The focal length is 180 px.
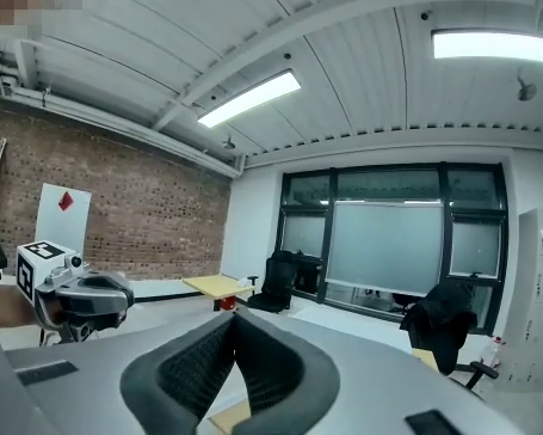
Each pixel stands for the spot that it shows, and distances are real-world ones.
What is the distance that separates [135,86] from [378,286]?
4.256 metres

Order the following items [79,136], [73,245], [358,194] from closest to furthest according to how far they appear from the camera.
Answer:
1. [73,245]
2. [79,136]
3. [358,194]

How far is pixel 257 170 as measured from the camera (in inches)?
142.23

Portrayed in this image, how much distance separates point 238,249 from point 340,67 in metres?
3.261

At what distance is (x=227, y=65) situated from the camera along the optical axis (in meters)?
1.262

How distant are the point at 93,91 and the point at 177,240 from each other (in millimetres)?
2691

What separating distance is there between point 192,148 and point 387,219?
3204mm

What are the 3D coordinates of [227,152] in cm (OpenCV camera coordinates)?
(-86.4, -133.0, 346.2)

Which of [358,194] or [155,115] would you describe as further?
[358,194]

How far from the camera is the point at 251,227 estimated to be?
3.482m

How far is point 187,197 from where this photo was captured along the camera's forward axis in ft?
9.995

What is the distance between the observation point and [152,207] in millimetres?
2480

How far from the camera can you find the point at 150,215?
247.2 centimetres

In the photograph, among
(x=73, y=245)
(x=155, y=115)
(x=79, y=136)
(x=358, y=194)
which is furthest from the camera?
(x=358, y=194)

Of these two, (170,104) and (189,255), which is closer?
(170,104)

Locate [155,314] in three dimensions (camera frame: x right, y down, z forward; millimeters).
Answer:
(-1563, 1382, 1995)

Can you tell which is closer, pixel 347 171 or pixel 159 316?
pixel 159 316

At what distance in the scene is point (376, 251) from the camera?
258.2cm

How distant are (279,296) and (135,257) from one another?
2.337m

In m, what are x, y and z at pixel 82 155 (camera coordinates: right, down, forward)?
(-2.467, -0.864, 1.545)

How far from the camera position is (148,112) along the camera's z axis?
2.089m

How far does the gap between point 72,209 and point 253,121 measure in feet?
8.289

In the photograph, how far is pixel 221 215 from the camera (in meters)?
3.721
